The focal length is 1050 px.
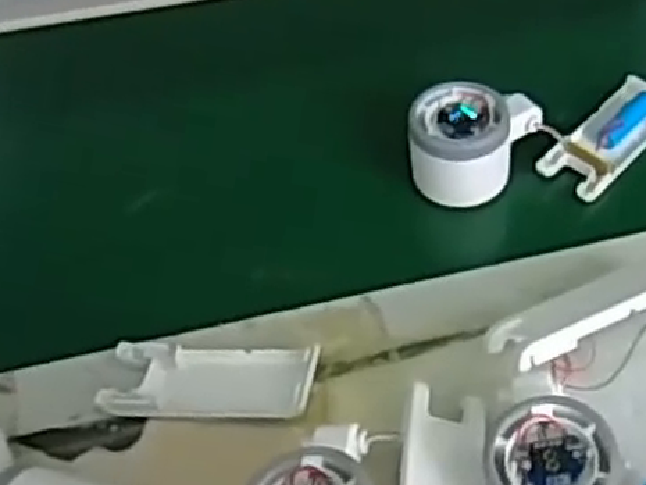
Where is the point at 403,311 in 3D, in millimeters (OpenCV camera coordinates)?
(44, 37, 565)

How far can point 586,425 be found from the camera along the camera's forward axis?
0.45 m

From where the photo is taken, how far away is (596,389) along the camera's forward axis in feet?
1.68

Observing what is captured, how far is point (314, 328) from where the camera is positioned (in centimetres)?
56.6

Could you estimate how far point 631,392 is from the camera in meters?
0.51

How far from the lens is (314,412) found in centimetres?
53.4

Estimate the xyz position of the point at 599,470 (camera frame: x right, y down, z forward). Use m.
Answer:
(0.116, 0.095, 0.440)

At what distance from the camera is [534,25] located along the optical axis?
79.6 cm

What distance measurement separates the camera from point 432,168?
0.61m

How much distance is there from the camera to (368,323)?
56.2 cm

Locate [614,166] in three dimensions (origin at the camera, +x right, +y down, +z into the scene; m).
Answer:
(0.173, -0.045, 0.608)

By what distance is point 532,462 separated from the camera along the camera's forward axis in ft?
1.47
